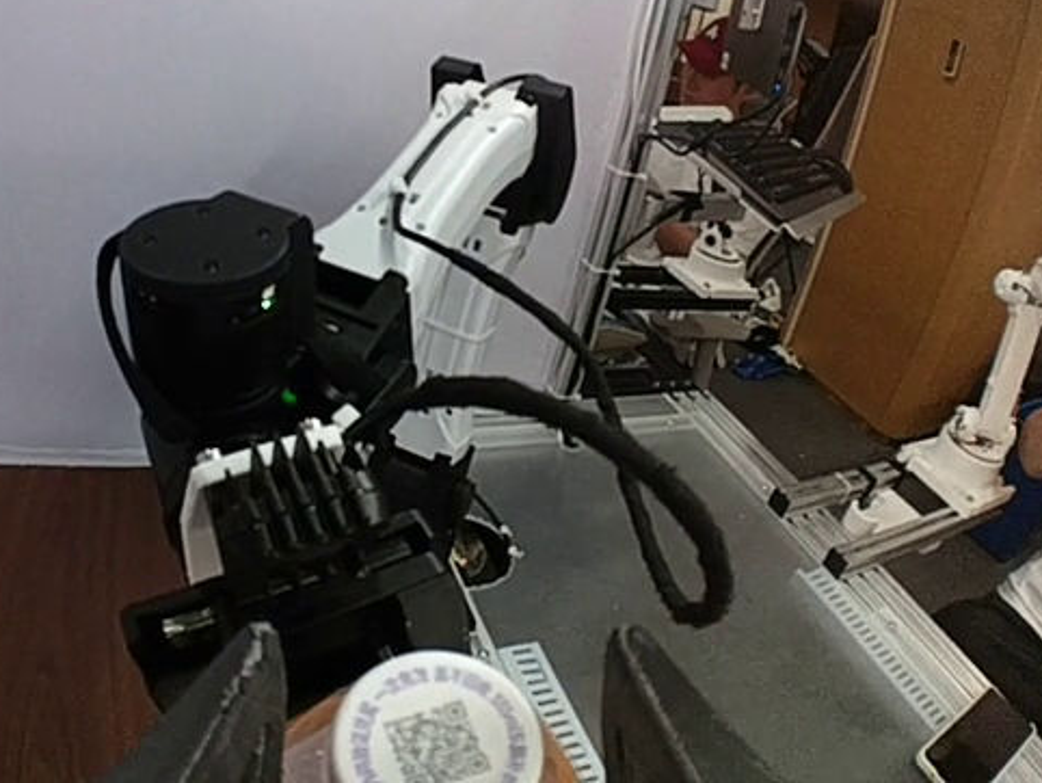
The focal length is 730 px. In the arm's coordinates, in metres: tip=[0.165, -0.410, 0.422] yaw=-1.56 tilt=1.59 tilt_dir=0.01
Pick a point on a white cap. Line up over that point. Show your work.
White cap: at (433, 712)
Going straight down, the gripper lands at: (445, 662)
Error right in the picture ≈ -0.001 m
Error up in the picture ≈ -0.008 m
Picture right, in the arm's axes = (cos(yaw), sin(yaw)) = (cos(-1.56), sin(-1.56)) = (0.011, -1.000)
Picture up, in the arm's axes = (-sin(yaw), cos(yaw)) = (1.000, 0.011)
Move = error right × picture right + error up × picture up = -0.001 × (0.011, -1.000) + (-0.008) × (1.000, 0.011) = (-0.008, 0.001) m
Goal = tip + move = (0.165, -0.410) + (-0.008, 0.001) = (0.157, -0.409) m
Length of the move = √((-0.008)² + 0.001²) = 0.008 m
Lined up to begin with (within 0.02 m)? 0.008 < 0.02, so yes
